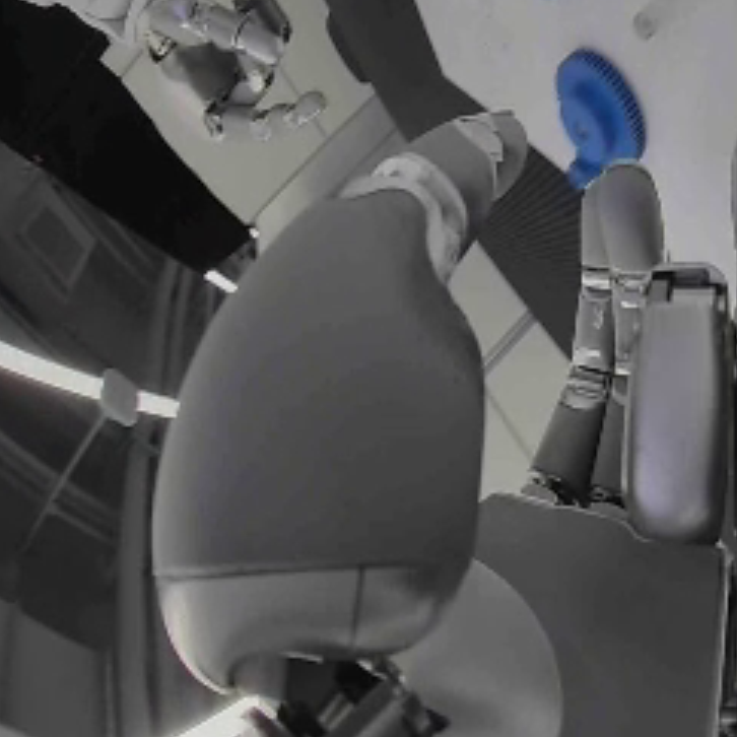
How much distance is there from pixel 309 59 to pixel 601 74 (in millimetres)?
2003

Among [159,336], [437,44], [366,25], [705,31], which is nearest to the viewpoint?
[705,31]

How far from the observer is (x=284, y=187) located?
96.79 inches

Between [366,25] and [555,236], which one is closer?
[555,236]

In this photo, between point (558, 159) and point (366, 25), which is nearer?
point (558, 159)

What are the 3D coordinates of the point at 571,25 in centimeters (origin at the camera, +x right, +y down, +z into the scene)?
(9.6, -13.9, 16.1)

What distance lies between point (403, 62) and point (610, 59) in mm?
491

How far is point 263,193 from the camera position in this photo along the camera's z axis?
235.2cm

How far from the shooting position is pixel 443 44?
0.336 m

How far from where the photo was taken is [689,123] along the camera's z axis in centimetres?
12.5

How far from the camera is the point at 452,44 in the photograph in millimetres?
321

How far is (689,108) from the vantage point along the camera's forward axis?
0.392ft

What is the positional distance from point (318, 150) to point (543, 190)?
223.7cm

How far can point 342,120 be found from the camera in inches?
86.18

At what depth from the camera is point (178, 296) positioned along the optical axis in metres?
3.874

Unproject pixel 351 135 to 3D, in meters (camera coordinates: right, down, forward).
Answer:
(-0.141, -1.072, 2.304)

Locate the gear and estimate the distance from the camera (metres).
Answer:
(598, 108), 0.161 metres

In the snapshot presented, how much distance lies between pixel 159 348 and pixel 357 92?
7.805 ft
